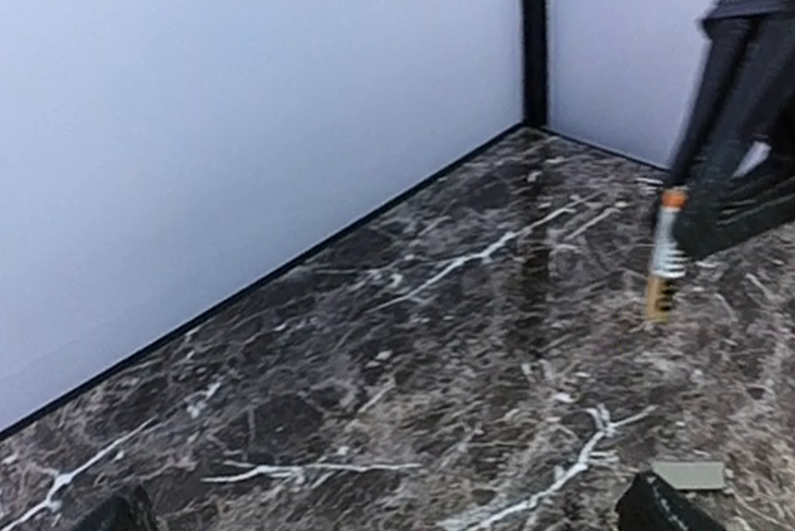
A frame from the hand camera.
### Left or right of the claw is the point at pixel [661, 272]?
right

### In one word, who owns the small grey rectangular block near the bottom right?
Unknown

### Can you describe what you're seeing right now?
A dark marble-patterned surface with white veins is enclosed by pale panels with black edging, with a blurry slim object with an orange end near a dark shape on the right and a small grey rectangular block at the lower right.

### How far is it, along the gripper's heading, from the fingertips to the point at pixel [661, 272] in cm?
8.9cm

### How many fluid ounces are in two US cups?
16 fluid ounces

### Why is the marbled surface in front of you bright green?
It isn't green; the marbled surface is dark brown and grey with white veins.

